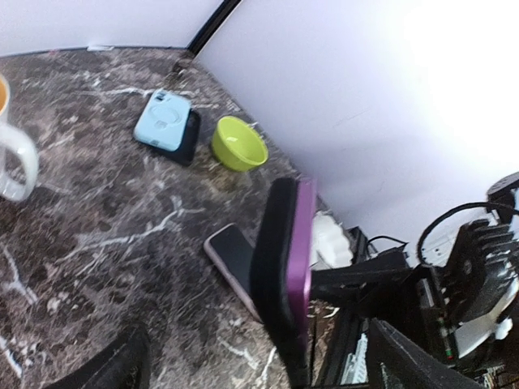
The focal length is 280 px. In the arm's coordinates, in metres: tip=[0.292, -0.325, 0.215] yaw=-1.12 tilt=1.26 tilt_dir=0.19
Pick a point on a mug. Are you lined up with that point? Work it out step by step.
Mug: pixel (15, 141)
Spot straight below the gripper: (259, 343)
Gap right in the picture ~ -0.158 m
Gap up in the picture ~ 0.116 m
Picture right, in the arm's axes = (cos(yaw), sin(yaw)) = (cos(-1.12), sin(-1.12)) = (0.436, -0.900)
Picture up, in the arm's axes = (-sin(yaw), cos(yaw)) = (0.900, 0.436)
Move = gap right * picture right + gap up * picture up = -0.158 * (0.436, -0.900) + 0.116 * (0.900, 0.436) = (0.036, 0.193) m
New position = tip + move = (0.292, -0.325) + (0.036, 0.193) = (0.328, -0.132) m
Length of the move = sqrt(0.036**2 + 0.193**2) = 0.196 m
Lined up (within 0.02 m)? 0.196 >= 0.02, so no
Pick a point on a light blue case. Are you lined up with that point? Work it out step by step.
Light blue case: pixel (163, 121)
Spot straight below the gripper: (259, 343)
Gap right in the picture ~ -0.037 m
Gap up in the picture ~ 0.360 m
Picture right, in the arm's axes = (cos(yaw), sin(yaw)) = (cos(-1.12), sin(-1.12)) = (0.436, -0.900)
Picture up, in the arm's axes = (-sin(yaw), cos(yaw)) = (0.900, 0.436)
Move = gap right * picture right + gap up * picture up = -0.037 * (0.436, -0.900) + 0.360 * (0.900, 0.436) = (0.308, 0.190) m
New position = tip + move = (0.292, -0.325) + (0.308, 0.190) = (0.600, -0.135) m
Length of the move = sqrt(0.308**2 + 0.190**2) = 0.362 m
Lined up (within 0.02 m)? 0.362 >= 0.02, so no
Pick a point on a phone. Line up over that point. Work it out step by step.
Phone: pixel (228, 247)
Spot straight below the gripper: (259, 343)
Gap right in the picture ~ 0.114 m (as if seen from straight overhead; perspective puts the point's pixel left of the landing spot)
Gap up in the picture ~ 0.187 m
Picture right, in the arm's axes = (cos(yaw), sin(yaw)) = (cos(-1.12), sin(-1.12)) = (0.436, -0.900)
Picture up, in the arm's axes = (-sin(yaw), cos(yaw)) = (0.900, 0.436)
Move = gap right * picture right + gap up * picture up = 0.114 * (0.436, -0.900) + 0.187 * (0.900, 0.436) = (0.218, -0.021) m
New position = tip + move = (0.292, -0.325) + (0.218, -0.021) = (0.510, -0.346) m
Length of the move = sqrt(0.218**2 + (-0.021)**2) = 0.219 m
Lined up before the move (within 0.02 m)? 0.219 >= 0.02, so no
